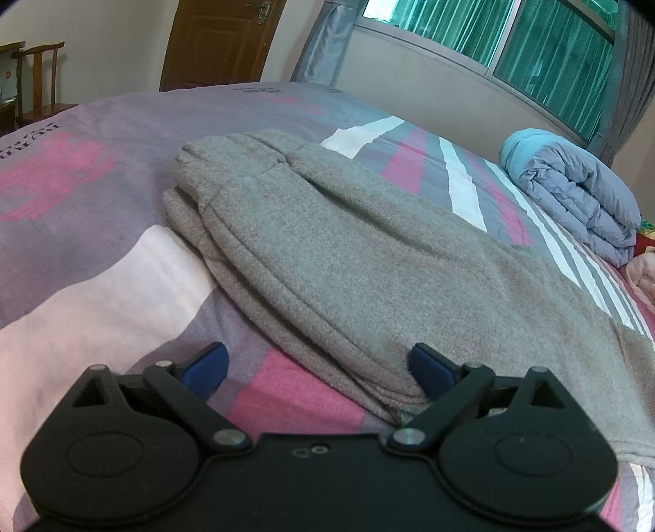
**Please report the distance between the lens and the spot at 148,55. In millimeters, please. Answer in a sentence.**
Along the camera's viewing axis, the spot at 148,55 is 1384 mm out.

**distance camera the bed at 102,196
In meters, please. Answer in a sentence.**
Along the camera's viewing axis, the bed at 102,196 is 0.165 m out.

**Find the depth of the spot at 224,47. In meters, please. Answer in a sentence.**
The camera is separated from the spot at 224,47 by 1.404 m.

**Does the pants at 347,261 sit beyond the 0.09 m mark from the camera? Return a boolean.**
true

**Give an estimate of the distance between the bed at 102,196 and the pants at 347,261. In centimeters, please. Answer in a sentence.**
The vector from the bed at 102,196 to the pants at 347,261 has a length of 17.3 cm.

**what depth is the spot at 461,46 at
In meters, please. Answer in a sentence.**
The spot at 461,46 has a depth from the camera of 1.198 m.

